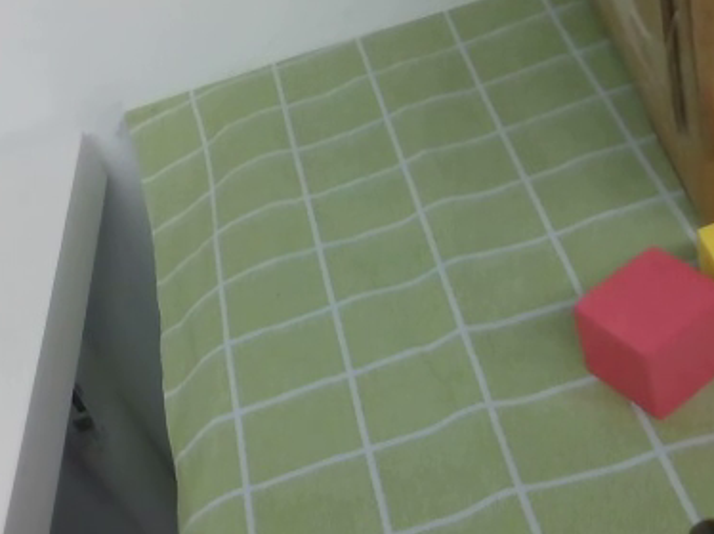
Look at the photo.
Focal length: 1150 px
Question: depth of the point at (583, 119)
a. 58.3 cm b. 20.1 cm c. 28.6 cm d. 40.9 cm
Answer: a

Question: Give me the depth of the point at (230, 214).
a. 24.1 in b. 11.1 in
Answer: a

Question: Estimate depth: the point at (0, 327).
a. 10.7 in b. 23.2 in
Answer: b

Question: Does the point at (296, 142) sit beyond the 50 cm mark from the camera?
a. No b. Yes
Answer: b

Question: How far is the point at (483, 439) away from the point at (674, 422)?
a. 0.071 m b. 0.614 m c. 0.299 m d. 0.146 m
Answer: a

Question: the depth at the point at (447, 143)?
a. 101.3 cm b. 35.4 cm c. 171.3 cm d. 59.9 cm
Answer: d

